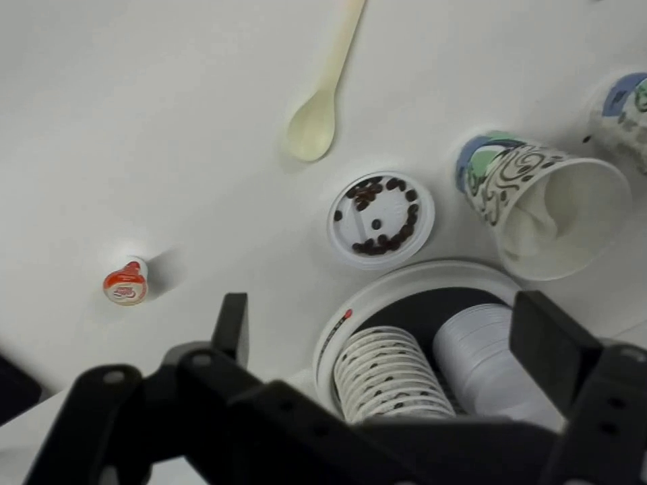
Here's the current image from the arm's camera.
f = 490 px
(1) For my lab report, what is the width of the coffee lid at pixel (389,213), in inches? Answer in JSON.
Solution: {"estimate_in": 3.5}
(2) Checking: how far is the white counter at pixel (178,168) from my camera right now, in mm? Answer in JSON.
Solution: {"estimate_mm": 380}
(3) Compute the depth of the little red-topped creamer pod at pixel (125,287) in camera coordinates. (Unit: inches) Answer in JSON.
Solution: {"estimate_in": 15.4}
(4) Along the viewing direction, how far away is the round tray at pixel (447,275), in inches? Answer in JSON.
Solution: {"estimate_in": 17.2}
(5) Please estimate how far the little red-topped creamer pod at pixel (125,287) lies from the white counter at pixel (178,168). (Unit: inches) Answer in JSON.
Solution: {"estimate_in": 4.1}
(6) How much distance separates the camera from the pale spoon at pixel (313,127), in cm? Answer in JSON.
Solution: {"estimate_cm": 36.9}
